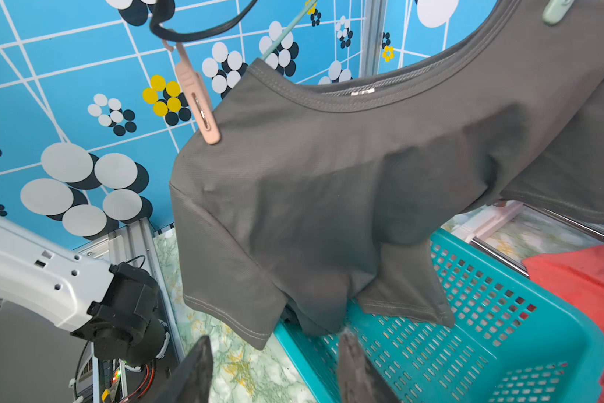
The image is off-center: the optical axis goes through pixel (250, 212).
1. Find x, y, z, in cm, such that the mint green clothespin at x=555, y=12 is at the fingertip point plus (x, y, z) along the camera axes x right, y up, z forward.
(21.3, 18.7, 8.8)
